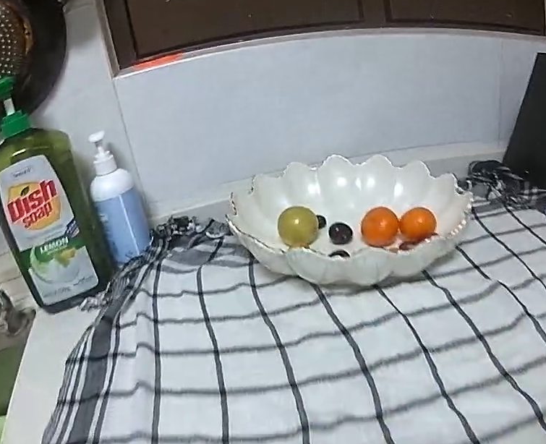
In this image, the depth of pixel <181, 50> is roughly 23.7 inches.
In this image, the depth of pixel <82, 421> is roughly 13.1 inches.
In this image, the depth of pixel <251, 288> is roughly 19.0 inches.
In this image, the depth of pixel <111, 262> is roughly 21.5 inches.
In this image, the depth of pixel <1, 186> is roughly 17.0 inches.
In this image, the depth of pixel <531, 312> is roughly 15.0 inches.
